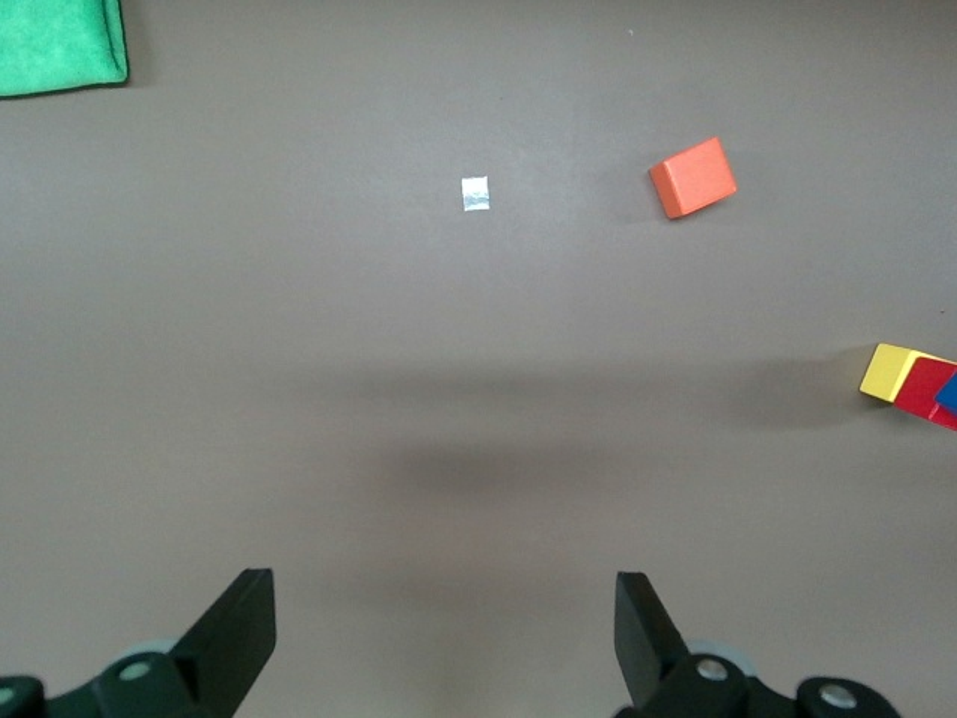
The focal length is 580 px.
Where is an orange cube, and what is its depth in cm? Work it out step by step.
Pixel: (694, 177)
Edges: (656, 195), (729, 163)
Apparent span = √((729 - 656)² + (195 - 163)²) = 80 px
Physical span ≈ 6.5 cm
Distance = focal length · physical span / apparent span = 580 · 6.5 / 80 = 47.1 cm
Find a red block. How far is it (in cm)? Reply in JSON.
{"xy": [930, 385], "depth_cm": 48.3}
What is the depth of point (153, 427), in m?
0.593
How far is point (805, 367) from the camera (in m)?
0.560
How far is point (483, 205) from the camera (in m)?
0.543
